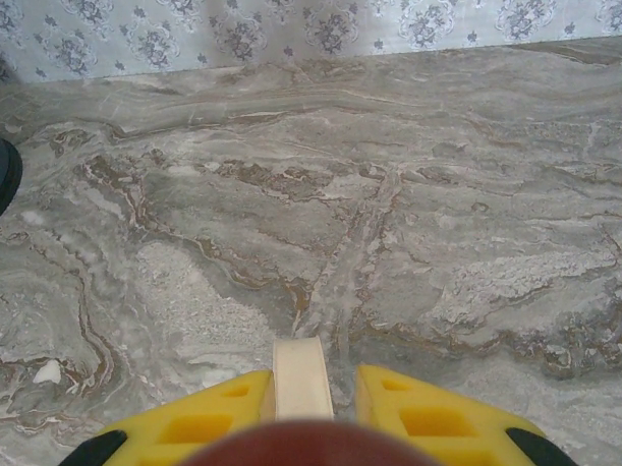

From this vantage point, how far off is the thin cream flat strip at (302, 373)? Approximately 10 cm
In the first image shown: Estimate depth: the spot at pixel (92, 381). Approximately 29 cm
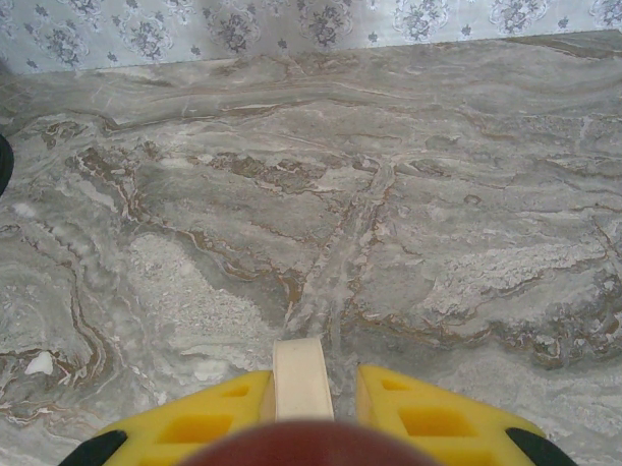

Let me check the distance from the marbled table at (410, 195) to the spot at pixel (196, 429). Approximately 32 cm
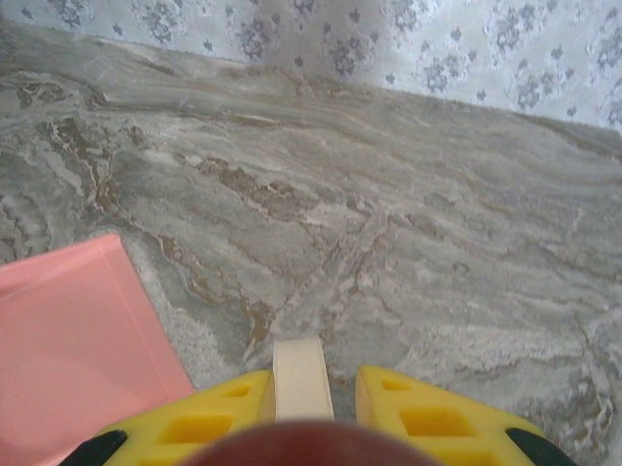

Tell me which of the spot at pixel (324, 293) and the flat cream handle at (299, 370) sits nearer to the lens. The flat cream handle at (299, 370)
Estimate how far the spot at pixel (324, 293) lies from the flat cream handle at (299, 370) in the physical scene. Approximately 21 cm
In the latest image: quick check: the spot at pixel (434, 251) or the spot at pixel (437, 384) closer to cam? The spot at pixel (437, 384)
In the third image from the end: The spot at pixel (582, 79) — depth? Approximately 44 cm
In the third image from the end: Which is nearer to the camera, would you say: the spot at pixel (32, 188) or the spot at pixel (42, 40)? The spot at pixel (32, 188)
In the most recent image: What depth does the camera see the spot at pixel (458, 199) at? Approximately 39 cm
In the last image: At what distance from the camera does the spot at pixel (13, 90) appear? Approximately 42 cm
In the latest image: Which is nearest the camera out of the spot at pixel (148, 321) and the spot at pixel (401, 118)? The spot at pixel (148, 321)
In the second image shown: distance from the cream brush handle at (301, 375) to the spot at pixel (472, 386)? Approximately 21 cm
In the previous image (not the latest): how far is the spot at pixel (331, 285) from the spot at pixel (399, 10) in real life Approximately 36 cm
